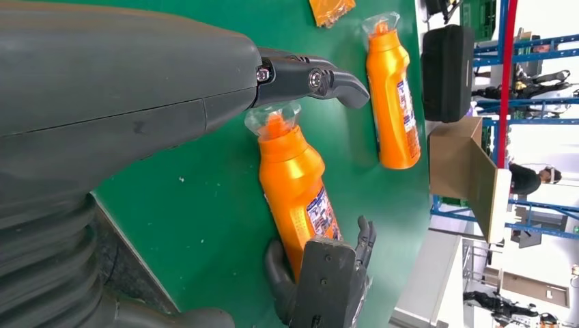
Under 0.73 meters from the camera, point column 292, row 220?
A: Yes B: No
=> A
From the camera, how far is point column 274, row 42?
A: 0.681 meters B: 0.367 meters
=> B
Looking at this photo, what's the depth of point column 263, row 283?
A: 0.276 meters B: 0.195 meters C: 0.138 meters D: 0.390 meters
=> D
